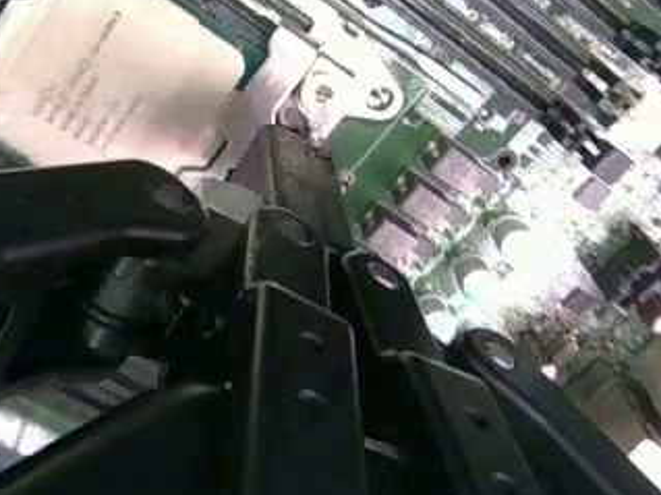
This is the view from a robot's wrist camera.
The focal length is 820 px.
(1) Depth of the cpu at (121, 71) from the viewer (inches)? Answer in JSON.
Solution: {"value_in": 6.1}
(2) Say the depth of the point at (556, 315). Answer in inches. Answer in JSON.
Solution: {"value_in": 8.2}
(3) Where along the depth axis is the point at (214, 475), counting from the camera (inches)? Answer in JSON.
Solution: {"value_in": 3.0}
